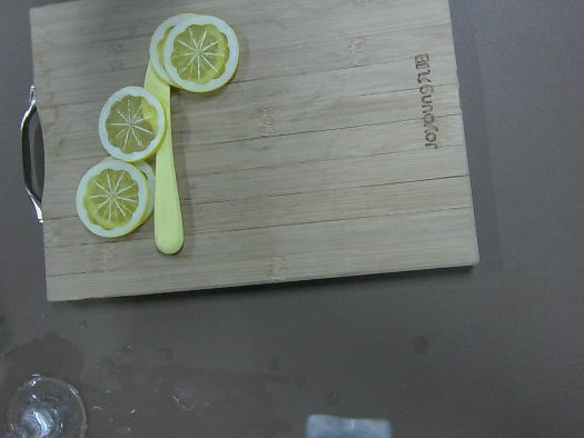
The spot at pixel <580, 61> lies at roughly 370 mm from the camera.
The camera depth at the spot at pixel <274, 306> is 398 mm.
The distance between the lens and the spot at pixel <65, 352> is 423 mm.
Along the camera's viewing axis, the spot at pixel <186, 327> is 408 mm out.
The spot at pixel <393, 65> lies at roughly 375 mm from the camera.
